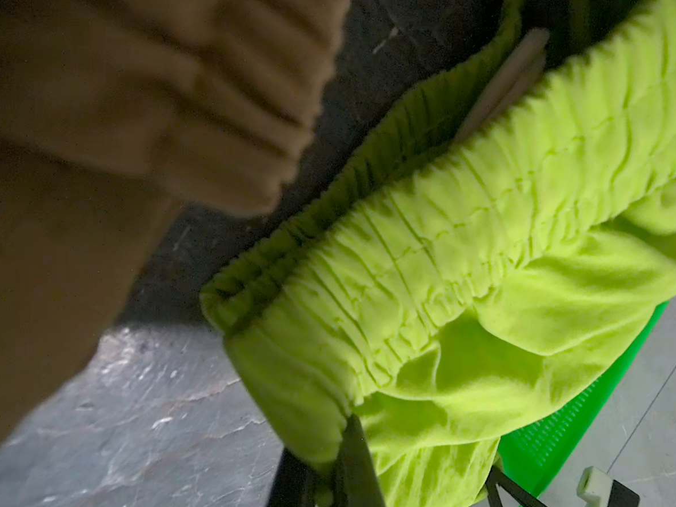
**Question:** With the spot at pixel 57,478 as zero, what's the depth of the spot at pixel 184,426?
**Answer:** About 0.021 m further away.

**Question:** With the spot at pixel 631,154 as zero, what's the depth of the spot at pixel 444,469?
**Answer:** About 0.067 m further away.

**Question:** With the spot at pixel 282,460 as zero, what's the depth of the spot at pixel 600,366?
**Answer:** About 0.062 m further away.

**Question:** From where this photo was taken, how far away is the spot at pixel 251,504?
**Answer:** Its depth is about 0.158 m.

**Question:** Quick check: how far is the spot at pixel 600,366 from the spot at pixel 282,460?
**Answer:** Just about 0.123 m.

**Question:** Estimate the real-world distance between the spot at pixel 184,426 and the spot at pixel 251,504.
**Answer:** The distance is about 0.073 m.

